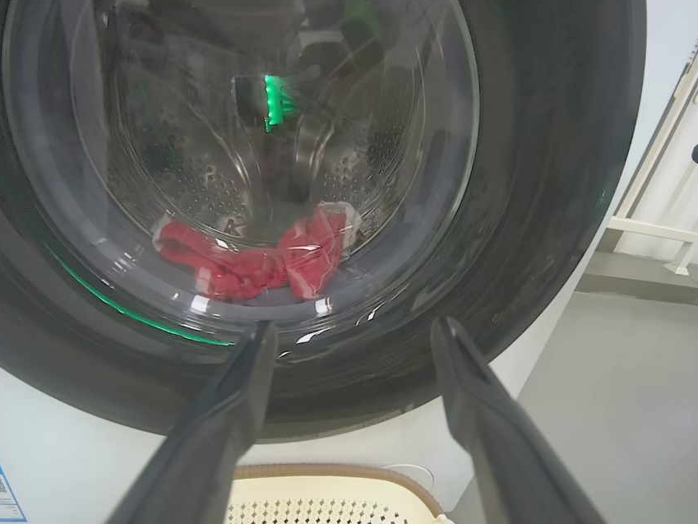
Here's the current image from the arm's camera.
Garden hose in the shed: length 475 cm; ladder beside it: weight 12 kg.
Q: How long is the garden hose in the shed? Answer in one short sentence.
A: The garden hose is 475 cm long.
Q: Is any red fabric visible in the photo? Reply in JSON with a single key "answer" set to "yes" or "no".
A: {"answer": "yes"}
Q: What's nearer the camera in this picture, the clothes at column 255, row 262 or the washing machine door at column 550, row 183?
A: The washing machine door is the nearer one.
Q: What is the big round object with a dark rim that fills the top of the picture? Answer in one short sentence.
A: It is the door of a washing machine.
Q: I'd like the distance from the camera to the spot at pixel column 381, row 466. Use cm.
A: 43.7 cm, roughly.
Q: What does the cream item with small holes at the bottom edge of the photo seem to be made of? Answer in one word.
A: Plastic
